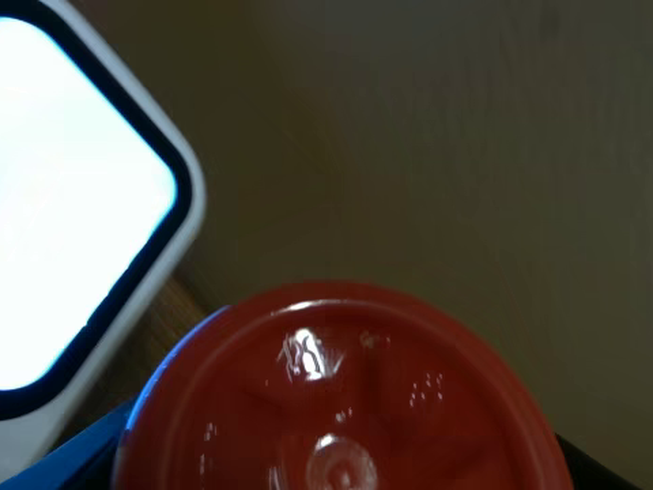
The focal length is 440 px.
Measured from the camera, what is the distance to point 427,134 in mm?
172

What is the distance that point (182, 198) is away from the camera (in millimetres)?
140

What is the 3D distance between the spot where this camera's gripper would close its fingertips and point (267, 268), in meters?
0.147

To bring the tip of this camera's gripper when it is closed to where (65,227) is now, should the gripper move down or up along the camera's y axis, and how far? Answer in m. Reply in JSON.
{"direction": "up", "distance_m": 0.039}

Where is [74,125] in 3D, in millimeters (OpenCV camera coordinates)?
(-65, -31, 112)

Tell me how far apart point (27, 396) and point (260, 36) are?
13.5 cm

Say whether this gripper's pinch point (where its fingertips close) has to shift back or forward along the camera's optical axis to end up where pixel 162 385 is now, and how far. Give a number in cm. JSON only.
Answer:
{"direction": "back", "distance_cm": 2.4}

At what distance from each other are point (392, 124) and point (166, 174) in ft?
0.288

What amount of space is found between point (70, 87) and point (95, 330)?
6.3 centimetres

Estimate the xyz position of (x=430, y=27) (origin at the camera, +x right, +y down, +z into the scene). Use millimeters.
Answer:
(35, -73, 148)

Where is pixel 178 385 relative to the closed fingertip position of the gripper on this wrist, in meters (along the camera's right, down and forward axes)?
(-0.022, -0.012, -0.024)

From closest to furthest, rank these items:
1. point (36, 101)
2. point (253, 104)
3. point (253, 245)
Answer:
1. point (36, 101)
2. point (253, 104)
3. point (253, 245)

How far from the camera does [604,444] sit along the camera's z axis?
0.280 meters

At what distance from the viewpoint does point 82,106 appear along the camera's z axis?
0.373 feet

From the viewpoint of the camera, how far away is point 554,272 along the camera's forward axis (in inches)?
7.99

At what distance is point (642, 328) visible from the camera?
8.42 inches

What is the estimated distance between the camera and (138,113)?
127 mm

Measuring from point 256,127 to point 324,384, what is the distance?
0.441 feet

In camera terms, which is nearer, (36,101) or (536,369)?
(36,101)

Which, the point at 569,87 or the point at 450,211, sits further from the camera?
the point at 450,211

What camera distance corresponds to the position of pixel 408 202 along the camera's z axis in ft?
0.636

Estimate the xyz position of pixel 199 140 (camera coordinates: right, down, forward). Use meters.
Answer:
(-0.056, -0.046, 0.195)

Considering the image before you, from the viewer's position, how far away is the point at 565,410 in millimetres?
265

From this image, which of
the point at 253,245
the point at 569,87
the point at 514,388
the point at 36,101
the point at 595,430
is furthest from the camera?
the point at 595,430

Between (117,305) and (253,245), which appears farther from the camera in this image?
(253,245)

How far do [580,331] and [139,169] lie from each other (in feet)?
0.710

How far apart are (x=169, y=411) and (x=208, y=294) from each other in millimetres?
192
